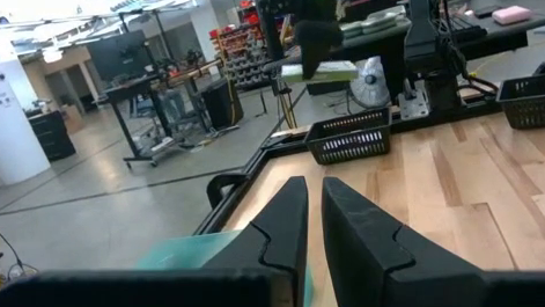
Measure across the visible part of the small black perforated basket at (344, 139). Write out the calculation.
True size ≈ 14.0 cm
Edges: (306, 145), (389, 129)
Size in pixels = √((389 − 306)² + (145 − 129)²) = 85 px
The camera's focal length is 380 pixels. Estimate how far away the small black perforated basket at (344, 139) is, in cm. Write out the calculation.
Distance = focal length × true size / size in pixels = 380 × 14.0 / 85 = 62.6 cm
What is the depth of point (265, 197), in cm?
61.5
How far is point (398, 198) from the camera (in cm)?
48.9
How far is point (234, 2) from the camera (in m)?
5.054
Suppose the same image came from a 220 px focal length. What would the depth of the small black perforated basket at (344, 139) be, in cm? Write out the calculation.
Distance = focal length × true size / size in pixels = 220 × 14.0 / 85 = 36.2 cm
